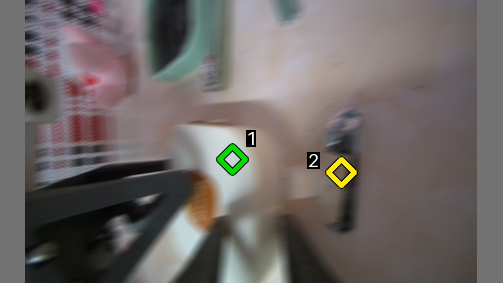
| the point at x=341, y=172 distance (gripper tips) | 5.9 cm |
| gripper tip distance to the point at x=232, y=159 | 4.2 cm |
